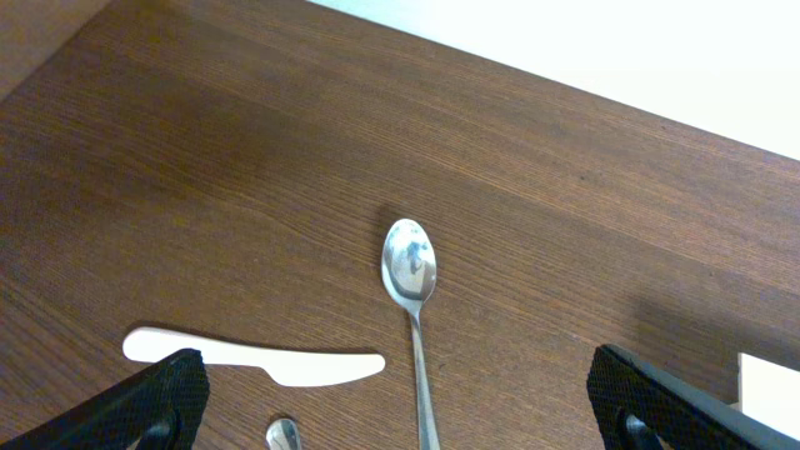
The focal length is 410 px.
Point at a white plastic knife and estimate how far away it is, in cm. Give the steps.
Pixel: (298, 369)
Opposite edges: (123, 345), (372, 374)
Apparent size = √((372 - 123)² + (374 - 345)²) = 251 px
Actual size ≈ 17.0 cm
Depth = focal length · actual size / apparent size = 410 · 17.0 / 251 = 27.8 cm
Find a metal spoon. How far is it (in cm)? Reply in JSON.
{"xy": [409, 260], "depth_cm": 29.4}
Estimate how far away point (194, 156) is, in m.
0.345
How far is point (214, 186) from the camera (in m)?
0.333
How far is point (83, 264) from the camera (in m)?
0.297
